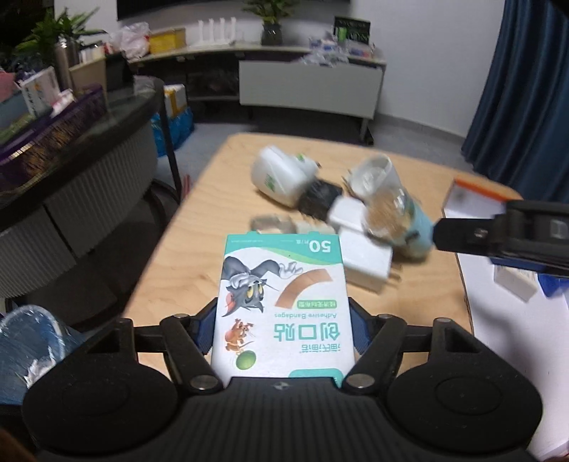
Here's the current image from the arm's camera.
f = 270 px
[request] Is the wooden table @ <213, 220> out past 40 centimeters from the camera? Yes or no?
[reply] no
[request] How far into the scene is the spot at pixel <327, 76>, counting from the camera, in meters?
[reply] 0.923
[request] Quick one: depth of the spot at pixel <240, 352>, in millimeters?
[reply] 116
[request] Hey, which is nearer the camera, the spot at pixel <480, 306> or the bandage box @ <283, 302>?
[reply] bandage box @ <283, 302>
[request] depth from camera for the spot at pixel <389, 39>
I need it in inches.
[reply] 42.4
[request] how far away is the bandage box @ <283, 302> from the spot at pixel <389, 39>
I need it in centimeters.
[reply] 162.2
